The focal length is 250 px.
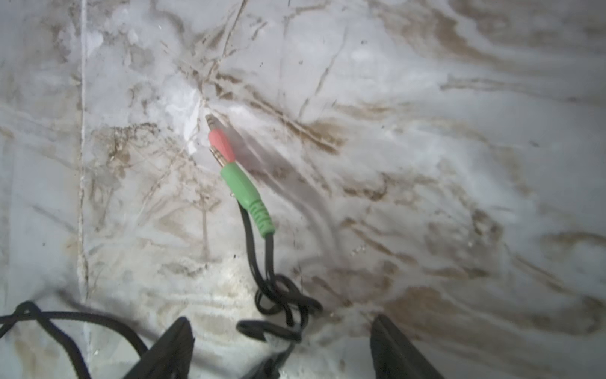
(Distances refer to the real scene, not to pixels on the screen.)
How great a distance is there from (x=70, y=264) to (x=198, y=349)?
0.108m

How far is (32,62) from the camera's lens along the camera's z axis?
181 millimetres

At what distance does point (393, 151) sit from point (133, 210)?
0.476 feet

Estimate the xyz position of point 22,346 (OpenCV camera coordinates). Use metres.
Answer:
(-0.195, 0.102, 0.161)

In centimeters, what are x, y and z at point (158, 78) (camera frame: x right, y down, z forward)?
(-8.8, -6.3, 14.5)

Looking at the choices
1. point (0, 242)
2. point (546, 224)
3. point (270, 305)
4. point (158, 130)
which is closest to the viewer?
point (546, 224)

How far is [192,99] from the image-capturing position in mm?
137

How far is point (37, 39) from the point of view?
0.182m

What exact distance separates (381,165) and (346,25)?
0.063 m

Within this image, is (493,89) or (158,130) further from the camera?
(158,130)

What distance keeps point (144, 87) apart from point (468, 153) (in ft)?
0.570

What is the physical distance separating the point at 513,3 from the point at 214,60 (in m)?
0.132

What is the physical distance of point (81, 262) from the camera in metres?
0.151

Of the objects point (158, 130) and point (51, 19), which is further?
point (51, 19)

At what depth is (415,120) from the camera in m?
0.107

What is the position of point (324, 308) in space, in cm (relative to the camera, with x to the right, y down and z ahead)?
(0.9, 4.7, 11.0)

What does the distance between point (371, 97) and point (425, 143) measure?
0.029m

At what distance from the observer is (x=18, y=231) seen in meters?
0.171

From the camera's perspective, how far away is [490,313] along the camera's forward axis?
9.6 cm

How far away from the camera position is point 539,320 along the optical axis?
0.092 metres

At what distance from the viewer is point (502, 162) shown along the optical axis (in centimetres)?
9.8

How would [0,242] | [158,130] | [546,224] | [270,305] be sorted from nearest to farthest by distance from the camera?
[546,224], [270,305], [158,130], [0,242]

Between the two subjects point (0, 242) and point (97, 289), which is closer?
point (97, 289)
